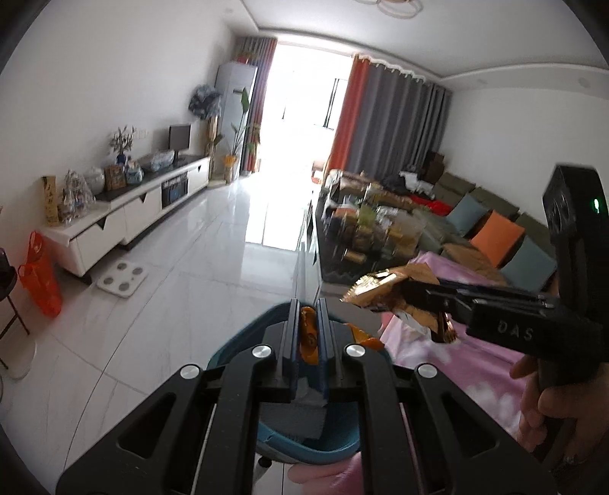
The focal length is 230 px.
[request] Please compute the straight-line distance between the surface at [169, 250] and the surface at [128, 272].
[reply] approximately 0.38 m
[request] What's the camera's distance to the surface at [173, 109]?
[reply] approximately 1.92 m
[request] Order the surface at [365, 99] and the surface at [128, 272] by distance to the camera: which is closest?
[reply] the surface at [128, 272]
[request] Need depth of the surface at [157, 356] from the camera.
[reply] approximately 0.80 m
